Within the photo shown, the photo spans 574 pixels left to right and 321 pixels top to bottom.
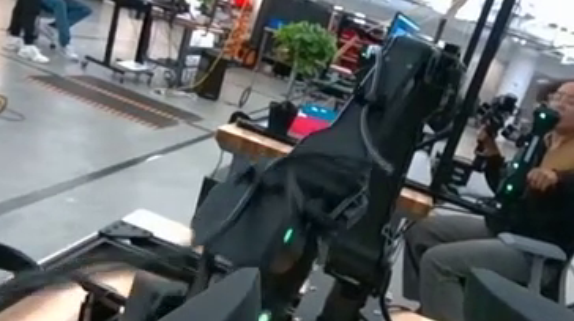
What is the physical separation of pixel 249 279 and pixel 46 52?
20.272 feet

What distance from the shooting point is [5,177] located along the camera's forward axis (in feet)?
9.55

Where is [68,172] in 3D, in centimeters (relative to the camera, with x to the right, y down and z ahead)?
(-132.6, 7.9, 322.2)

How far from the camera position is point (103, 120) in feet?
14.52

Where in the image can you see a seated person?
(555, 194)

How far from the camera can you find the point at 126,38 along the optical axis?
5.74m

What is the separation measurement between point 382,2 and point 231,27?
4.930 feet

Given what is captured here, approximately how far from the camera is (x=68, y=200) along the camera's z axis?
2.85m

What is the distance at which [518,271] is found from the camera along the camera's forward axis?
168.3 centimetres

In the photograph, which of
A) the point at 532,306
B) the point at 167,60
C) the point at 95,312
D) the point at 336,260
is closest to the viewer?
the point at 532,306

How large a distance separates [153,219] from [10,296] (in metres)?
0.32

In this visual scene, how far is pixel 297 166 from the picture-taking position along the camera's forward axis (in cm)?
35.2

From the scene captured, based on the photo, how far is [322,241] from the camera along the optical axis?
347 millimetres

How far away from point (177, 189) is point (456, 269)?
2149 mm

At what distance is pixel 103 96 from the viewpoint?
5127mm

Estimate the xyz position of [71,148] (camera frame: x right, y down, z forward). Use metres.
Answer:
(-1.463, -0.072, 3.623)

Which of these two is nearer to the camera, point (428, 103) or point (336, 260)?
point (428, 103)

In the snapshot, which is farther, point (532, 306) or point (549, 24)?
point (549, 24)
